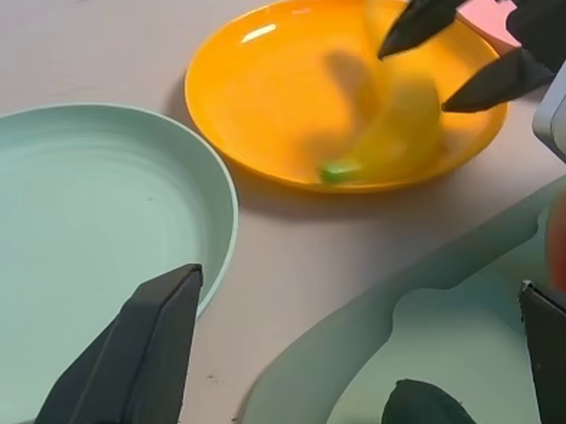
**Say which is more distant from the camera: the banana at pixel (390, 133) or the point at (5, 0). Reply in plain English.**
Out of the banana at pixel (390, 133) and the point at (5, 0), the one further from the camera is the point at (5, 0).

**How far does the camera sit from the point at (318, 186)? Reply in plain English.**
Judging by eye, the point at (318, 186) is 0.31 m from the camera.

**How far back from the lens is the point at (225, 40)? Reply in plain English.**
The z-distance from the camera to the point at (225, 40) is 0.41 m.

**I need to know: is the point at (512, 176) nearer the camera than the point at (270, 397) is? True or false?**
False

